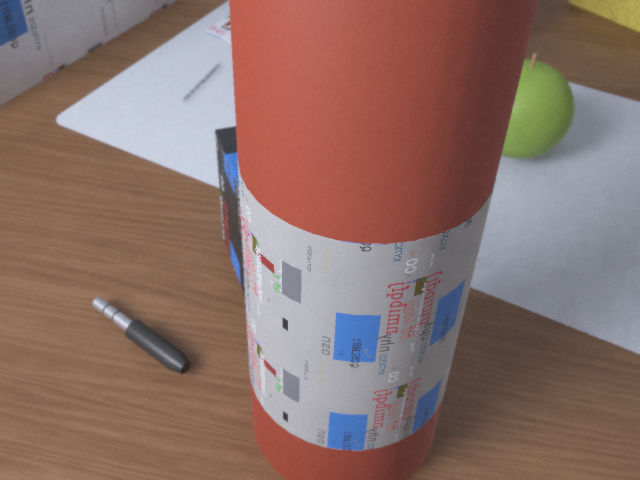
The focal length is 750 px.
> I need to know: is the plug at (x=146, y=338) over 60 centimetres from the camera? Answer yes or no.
no
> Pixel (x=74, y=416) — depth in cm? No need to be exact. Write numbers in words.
thirty-six centimetres
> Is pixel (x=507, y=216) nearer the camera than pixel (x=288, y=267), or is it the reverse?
pixel (x=288, y=267)
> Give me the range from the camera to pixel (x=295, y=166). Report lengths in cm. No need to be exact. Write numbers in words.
twenty-one centimetres
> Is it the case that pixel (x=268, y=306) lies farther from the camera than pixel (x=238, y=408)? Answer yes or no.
no
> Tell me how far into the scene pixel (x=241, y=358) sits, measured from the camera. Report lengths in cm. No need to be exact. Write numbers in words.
thirty-nine centimetres
